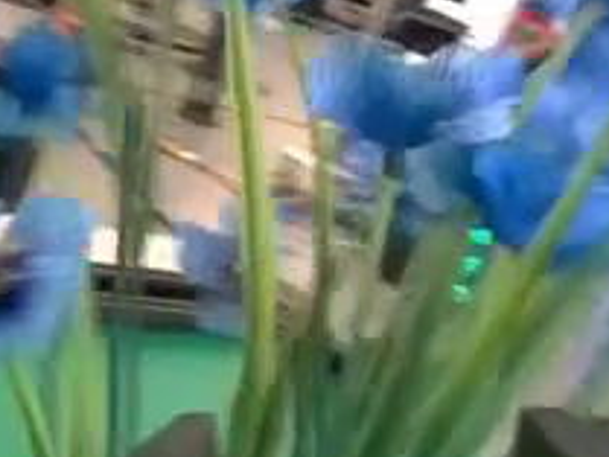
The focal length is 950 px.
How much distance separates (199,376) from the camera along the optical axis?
0.628 m

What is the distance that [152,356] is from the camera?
0.630m

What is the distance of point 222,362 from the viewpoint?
66.0cm

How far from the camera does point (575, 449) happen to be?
0.091 meters

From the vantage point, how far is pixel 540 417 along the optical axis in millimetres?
101
